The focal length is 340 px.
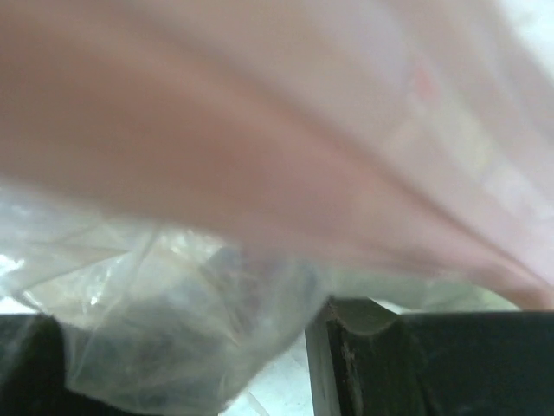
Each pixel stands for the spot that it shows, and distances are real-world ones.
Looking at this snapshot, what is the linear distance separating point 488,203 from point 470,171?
0.060 ft

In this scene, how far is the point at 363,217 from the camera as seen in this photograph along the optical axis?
0.15m

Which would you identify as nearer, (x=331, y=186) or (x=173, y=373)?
(x=173, y=373)

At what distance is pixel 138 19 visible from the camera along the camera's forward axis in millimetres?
141

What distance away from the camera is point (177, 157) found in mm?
148

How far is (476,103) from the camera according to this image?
0.15 meters

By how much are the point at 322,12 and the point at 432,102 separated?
0.06 m

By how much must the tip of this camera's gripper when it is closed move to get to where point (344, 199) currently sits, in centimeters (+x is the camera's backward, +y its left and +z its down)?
(-0.5, -3.5, -2.4)

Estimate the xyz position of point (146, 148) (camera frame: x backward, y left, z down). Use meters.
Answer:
(-0.148, 0.058, -0.027)

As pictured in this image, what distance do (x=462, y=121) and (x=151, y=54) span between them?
14.3 cm

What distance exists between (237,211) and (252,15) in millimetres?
83

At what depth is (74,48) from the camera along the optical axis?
0.14 m

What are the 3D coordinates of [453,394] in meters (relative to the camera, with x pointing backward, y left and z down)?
(-0.029, -0.015, 0.016)

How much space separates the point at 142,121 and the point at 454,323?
146 millimetres

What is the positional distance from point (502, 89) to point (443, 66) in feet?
0.10

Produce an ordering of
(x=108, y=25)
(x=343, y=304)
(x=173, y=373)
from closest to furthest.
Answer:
(x=173, y=373), (x=343, y=304), (x=108, y=25)

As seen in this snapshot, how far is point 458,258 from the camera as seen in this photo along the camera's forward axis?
0.16 m

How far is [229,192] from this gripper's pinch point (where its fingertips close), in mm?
31

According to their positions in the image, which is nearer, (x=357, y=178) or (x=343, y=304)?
(x=343, y=304)

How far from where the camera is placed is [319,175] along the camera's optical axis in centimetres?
15.3

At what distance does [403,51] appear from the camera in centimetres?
14.9

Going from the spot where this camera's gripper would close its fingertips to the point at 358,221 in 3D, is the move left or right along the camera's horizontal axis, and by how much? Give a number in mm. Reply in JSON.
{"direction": "right", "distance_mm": 42}

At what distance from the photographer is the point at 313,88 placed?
149 millimetres

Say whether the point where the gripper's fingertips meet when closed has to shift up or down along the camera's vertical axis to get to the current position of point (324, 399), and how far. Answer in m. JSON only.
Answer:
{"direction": "down", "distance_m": 0.018}

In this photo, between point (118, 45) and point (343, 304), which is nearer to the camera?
point (343, 304)

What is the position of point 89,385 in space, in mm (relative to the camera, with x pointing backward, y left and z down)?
(-41, 23, 21)

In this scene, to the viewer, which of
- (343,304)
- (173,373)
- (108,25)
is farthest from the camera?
(108,25)
